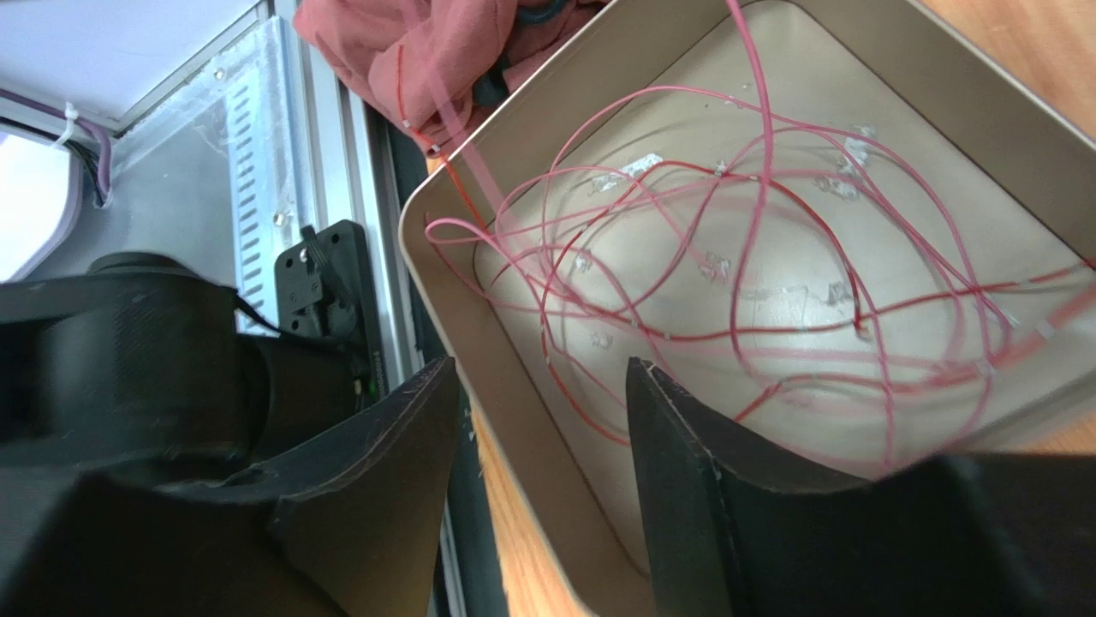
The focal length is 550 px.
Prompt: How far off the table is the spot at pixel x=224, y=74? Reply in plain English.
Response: It's 0.0 inches up.

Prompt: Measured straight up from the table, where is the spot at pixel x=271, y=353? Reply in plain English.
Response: It's 2.6 inches up.

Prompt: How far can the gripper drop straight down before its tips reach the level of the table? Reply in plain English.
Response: I'd estimate 3.8 inches.

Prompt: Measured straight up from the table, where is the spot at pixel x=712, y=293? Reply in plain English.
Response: It's 0.0 inches up.

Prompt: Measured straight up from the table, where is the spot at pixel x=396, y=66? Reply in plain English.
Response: It's 1.5 inches up.

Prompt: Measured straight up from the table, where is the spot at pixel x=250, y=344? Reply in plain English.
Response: Its height is 2.8 inches.

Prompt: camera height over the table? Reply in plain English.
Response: It's 9.0 inches up.

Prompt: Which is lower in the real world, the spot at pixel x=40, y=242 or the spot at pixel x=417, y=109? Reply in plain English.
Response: It's the spot at pixel x=40, y=242.

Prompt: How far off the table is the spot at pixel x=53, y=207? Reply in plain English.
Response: It's 0.8 inches up.

